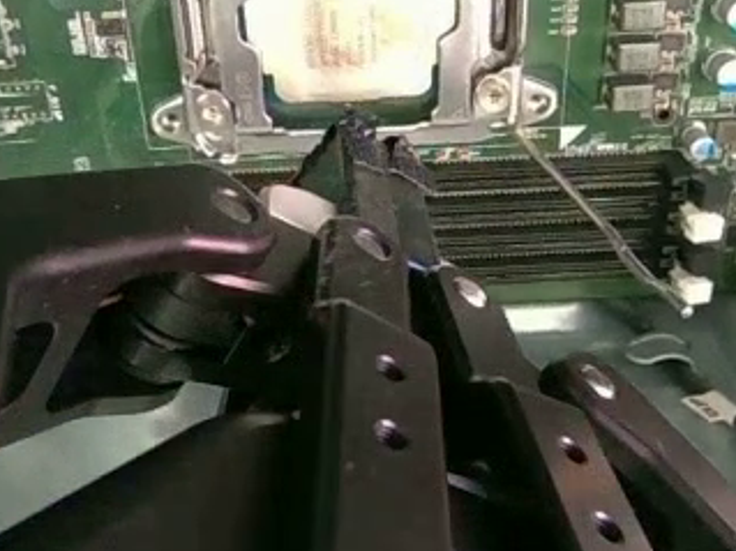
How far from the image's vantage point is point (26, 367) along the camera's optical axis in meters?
0.090

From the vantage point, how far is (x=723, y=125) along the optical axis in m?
0.236

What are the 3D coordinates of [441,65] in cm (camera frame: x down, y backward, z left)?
(-5.0, -21.8, -1.7)

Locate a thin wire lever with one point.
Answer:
[591,201]

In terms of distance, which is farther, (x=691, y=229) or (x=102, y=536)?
(x=691, y=229)

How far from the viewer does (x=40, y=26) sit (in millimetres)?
216

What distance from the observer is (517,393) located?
10.2cm

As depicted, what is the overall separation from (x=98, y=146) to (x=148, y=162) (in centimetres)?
1.4

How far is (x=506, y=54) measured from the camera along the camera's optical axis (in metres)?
0.224

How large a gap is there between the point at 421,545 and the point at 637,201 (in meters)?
0.191

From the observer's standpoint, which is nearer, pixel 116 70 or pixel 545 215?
pixel 116 70

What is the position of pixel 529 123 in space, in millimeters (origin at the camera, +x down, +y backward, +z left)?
(-39, -234, -41)

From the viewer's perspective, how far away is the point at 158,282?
103 millimetres

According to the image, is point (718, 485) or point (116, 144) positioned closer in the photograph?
point (718, 485)

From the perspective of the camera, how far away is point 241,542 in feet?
0.240

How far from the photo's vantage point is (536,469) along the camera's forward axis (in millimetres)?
91

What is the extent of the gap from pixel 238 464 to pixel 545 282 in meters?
0.193
